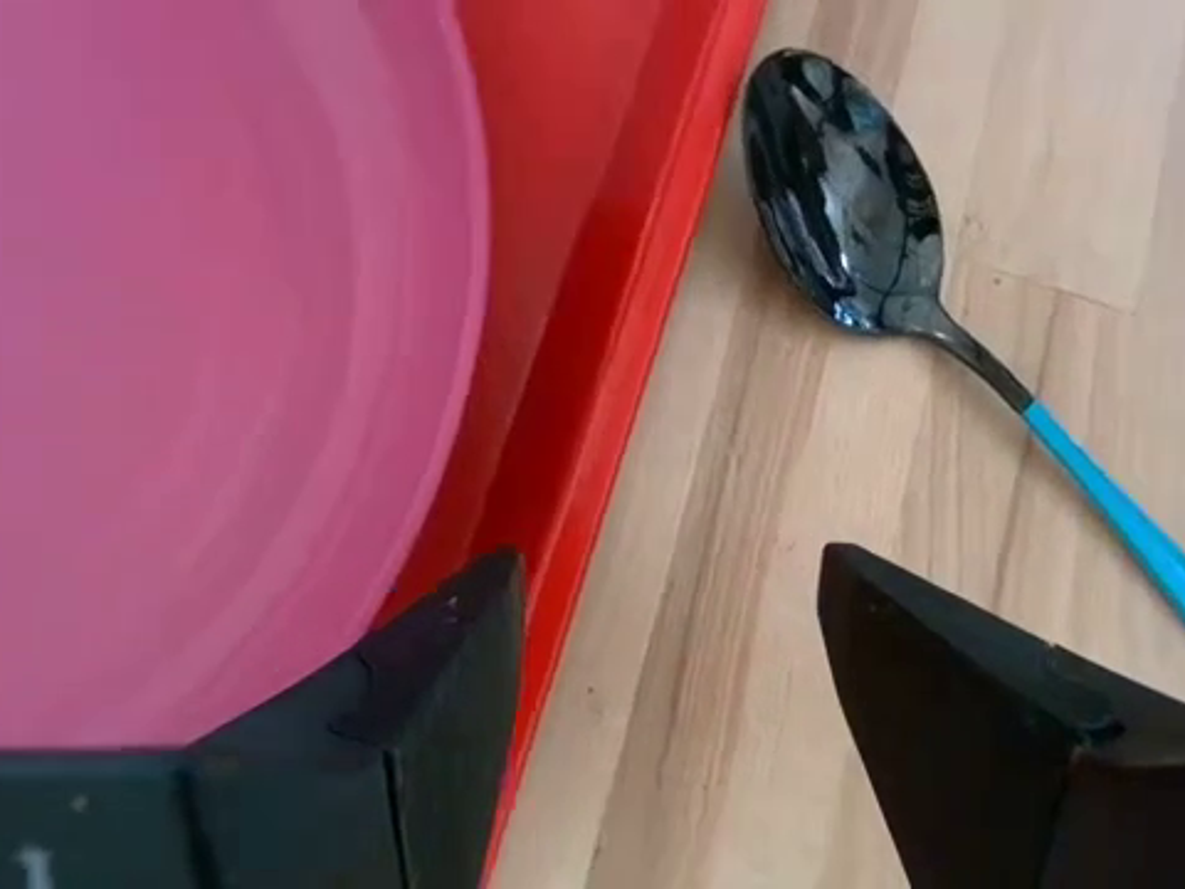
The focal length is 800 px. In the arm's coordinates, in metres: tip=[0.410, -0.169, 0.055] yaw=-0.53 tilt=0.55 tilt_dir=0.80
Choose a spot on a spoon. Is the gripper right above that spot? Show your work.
Spoon: pixel (845, 196)
Spot straight below the gripper: (613, 595)
Gap right in the picture ≈ 0.044 m
Gap up in the picture ≈ 0.079 m
Picture right, in the arm's axes = (cos(yaw), sin(yaw)) = (cos(-0.53), sin(-0.53)) = (0.863, -0.506)
Picture up, in the arm's axes = (-sin(yaw), cos(yaw)) = (0.506, 0.863)
Move = gap right × picture right + gap up × picture up = 0.044 × (0.863, -0.506) + 0.079 × (0.506, 0.863) = (0.078, 0.046) m
Goal = tip + move = (0.410, -0.169) + (0.078, 0.046) = (0.488, -0.123) m
Distance to move = √(0.078² + 0.046²) = 0.091 m
Lined up (within 0.02 m)? 0.091 ≥ 0.02, so no
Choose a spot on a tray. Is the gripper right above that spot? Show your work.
Tray: pixel (608, 75)
Spot straight below the gripper: (613, 595)
Gap right in the picture ≈ -0.002 m
Gap up in the picture ≈ 0.115 m
Picture right, in the arm's axes = (cos(yaw), sin(yaw)) = (cos(-0.53), sin(-0.53)) = (0.863, -0.506)
Picture up, in the arm's axes = (-sin(yaw), cos(yaw)) = (0.506, 0.863)
Move = gap right × picture right + gap up × picture up = -0.002 × (0.863, -0.506) + 0.115 × (0.506, 0.863) = (0.056, 0.100) m
Goal = tip + move = (0.410, -0.169) + (0.056, 0.100) = (0.466, -0.069) m
Distance to move = √(0.056² + 0.100²) = 0.115 m
Lined up (within 0.02 m)? 0.115 ≥ 0.02, so no
